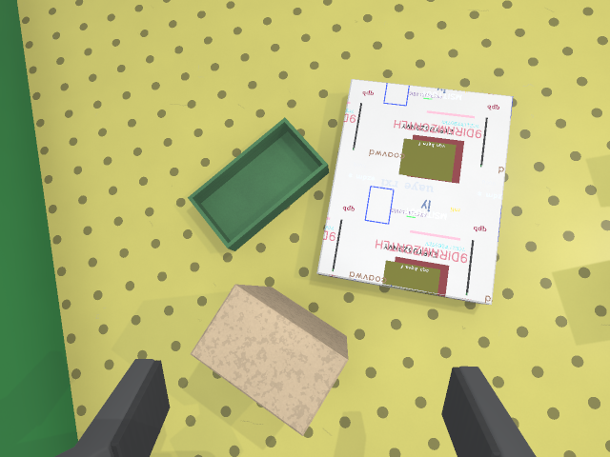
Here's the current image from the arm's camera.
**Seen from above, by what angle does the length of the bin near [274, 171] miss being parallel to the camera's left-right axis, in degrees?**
Approximately 40°.

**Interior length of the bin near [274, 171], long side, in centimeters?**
Approximately 7.2 cm.

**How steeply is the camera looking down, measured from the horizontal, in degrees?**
Approximately 79°.

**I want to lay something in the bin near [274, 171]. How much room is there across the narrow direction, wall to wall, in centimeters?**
Approximately 3.6 cm.

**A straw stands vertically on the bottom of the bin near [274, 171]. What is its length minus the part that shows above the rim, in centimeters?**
Approximately 1.3 cm.

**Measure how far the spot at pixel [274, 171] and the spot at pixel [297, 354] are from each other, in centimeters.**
Approximately 12.6 cm.

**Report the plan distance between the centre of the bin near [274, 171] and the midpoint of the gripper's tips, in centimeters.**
Approximately 10.2 cm.

